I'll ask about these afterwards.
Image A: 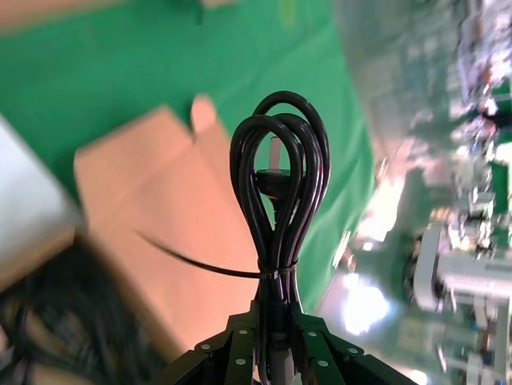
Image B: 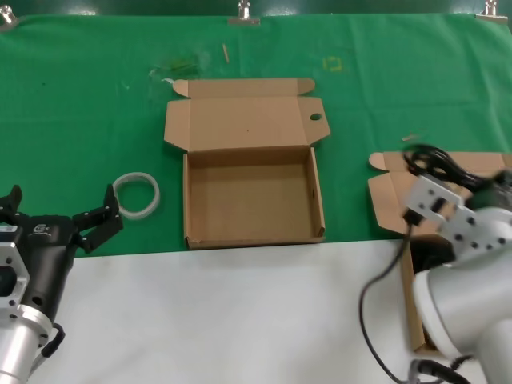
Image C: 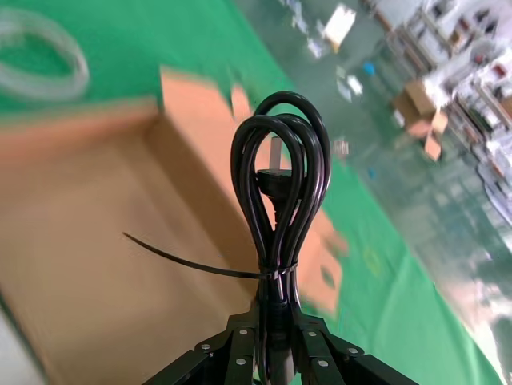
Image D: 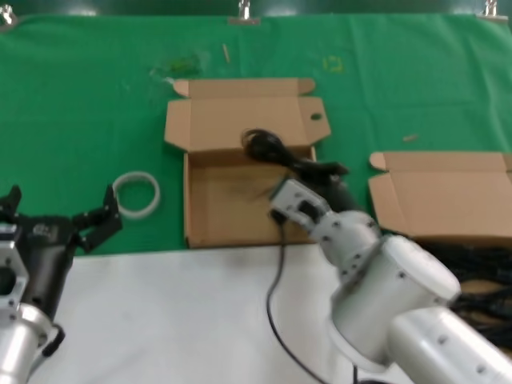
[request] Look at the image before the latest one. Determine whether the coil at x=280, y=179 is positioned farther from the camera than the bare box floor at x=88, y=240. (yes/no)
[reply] no
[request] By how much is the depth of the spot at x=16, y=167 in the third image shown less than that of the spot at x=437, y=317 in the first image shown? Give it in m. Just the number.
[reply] 3.38
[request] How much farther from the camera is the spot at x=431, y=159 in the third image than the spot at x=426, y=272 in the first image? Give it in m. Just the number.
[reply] 0.99
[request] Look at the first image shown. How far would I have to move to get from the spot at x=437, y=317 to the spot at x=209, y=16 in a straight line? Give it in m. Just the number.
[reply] 4.23
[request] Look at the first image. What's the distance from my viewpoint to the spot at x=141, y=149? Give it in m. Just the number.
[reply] 0.29
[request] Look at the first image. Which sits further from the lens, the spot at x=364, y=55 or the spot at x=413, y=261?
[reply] spot at x=413, y=261
